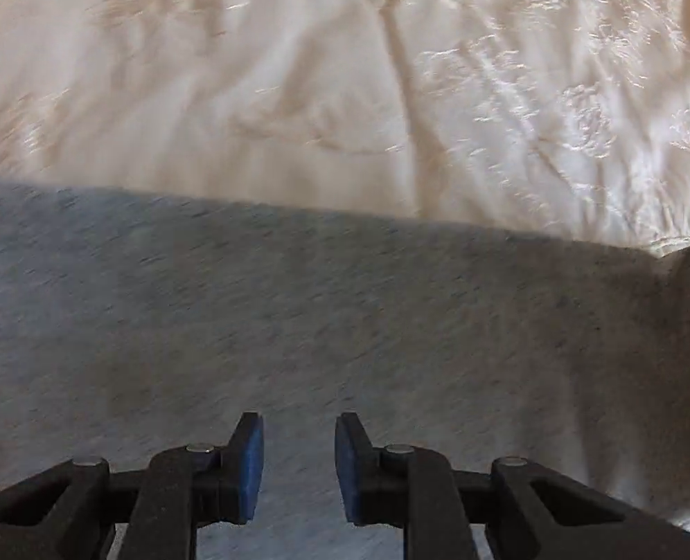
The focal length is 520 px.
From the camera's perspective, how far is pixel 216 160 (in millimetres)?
252

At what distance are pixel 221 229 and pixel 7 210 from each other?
0.351 ft

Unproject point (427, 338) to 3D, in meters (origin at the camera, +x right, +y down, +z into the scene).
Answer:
(0.042, 0.029, 0.257)

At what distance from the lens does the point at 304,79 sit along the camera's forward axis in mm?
280

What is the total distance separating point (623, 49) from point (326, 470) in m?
0.439

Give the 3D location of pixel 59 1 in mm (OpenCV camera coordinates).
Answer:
(-170, -176, 248)

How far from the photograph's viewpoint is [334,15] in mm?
300

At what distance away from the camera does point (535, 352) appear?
0.275m

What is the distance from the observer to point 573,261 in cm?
30.4

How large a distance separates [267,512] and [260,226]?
0.438 feet

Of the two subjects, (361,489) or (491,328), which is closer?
(361,489)

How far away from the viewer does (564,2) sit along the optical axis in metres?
0.387

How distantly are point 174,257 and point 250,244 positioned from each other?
1.43 inches

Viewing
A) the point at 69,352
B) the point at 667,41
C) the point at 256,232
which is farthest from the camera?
the point at 667,41

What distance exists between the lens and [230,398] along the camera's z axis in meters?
0.219

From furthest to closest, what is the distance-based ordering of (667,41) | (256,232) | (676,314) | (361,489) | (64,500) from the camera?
1. (667,41)
2. (676,314)
3. (256,232)
4. (361,489)
5. (64,500)

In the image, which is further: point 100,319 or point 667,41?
point 667,41

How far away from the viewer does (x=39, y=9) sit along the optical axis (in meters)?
0.243

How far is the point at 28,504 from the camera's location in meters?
0.072

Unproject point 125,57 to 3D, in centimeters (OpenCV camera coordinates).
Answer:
(-12.0, -12.7, 25.1)

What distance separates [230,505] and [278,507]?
0.427 ft

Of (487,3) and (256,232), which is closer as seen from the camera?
(256,232)

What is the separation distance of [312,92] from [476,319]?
154 millimetres
